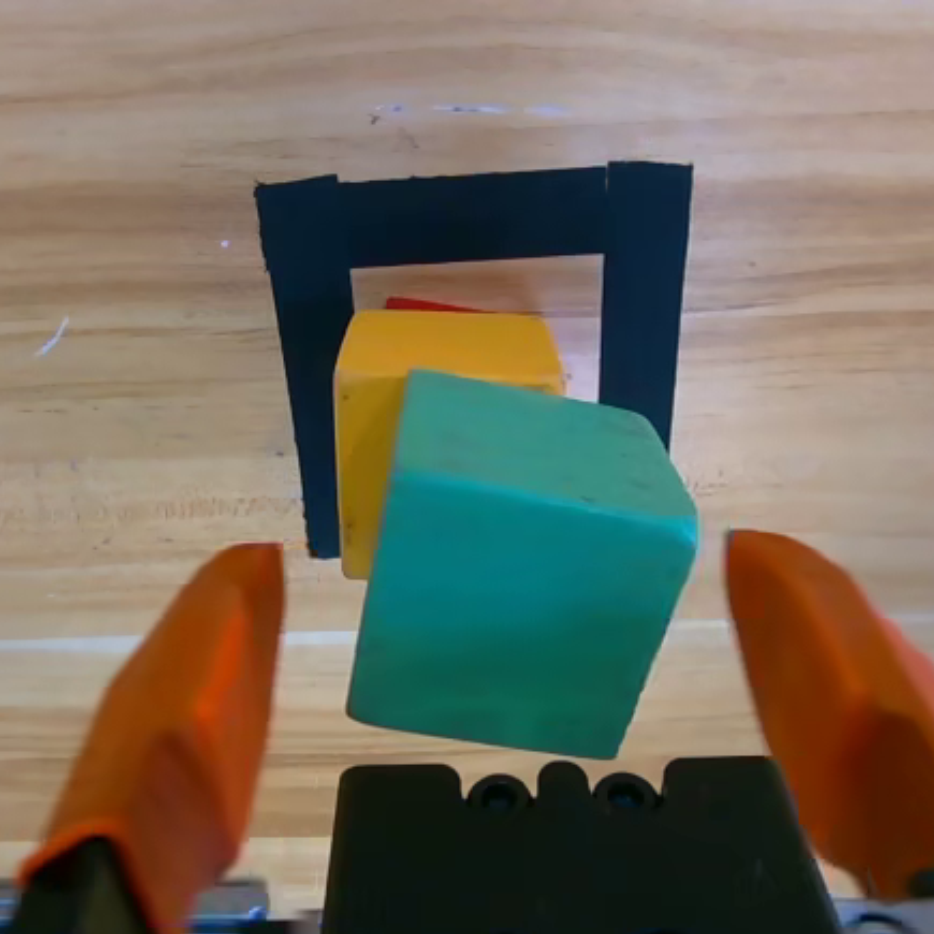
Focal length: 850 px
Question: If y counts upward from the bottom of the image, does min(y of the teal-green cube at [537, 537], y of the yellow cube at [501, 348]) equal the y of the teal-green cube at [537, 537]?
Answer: yes

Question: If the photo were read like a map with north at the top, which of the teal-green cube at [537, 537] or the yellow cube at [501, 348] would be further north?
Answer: the yellow cube

